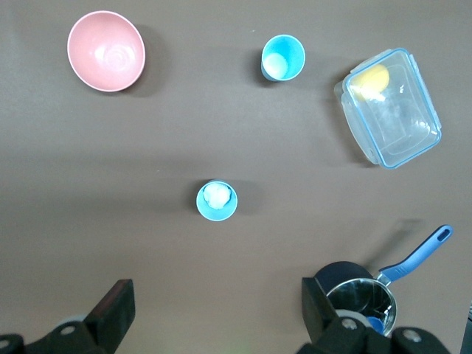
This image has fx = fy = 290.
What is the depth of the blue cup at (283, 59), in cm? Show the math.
True size ≈ 8.4 cm
Edges: (283, 35), (283, 80)
Size in pixels = 80 − 35 = 45 px
Distance = focal length × true size / size in pixels = 290 × 8.4 / 45 = 54.1 cm
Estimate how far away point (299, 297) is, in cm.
67.9
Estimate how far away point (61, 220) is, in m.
0.610
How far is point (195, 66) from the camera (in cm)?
56.9
